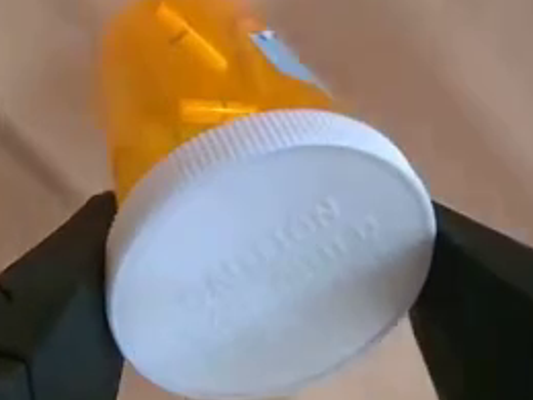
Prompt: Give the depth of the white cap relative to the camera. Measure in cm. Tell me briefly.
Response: Approximately 8.6cm.

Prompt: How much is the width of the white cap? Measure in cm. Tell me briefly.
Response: I'd say 4.3cm.

